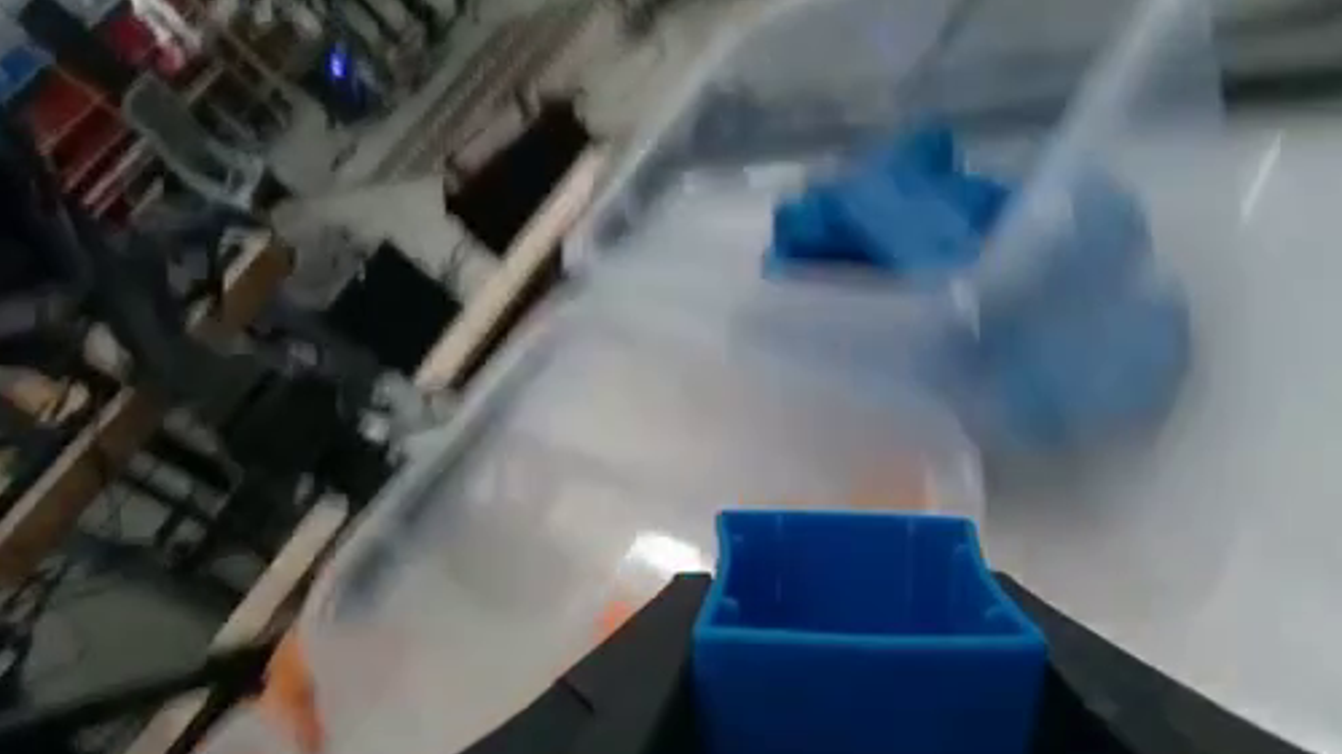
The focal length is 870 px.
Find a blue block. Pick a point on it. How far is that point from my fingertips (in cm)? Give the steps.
Where the fingertips would meet: at (846, 611), depth ≈ 10.9 cm
Blue block: at (868, 650), depth ≈ 7.3 cm
Ahead = object depth - fingertip depth = 7.3 - 10.9 = -3.6 cm
Right of the fingertips ≈ -0.2 cm
Down from the fingertips ≈ -0.3 cm
Distance = √(ahead² + right² + down²) = √((-3.6)² + (-0.2)² + (-0.3)²) = 3.6 cm
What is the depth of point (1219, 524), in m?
0.321
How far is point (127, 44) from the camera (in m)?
3.948
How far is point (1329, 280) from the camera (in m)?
0.348
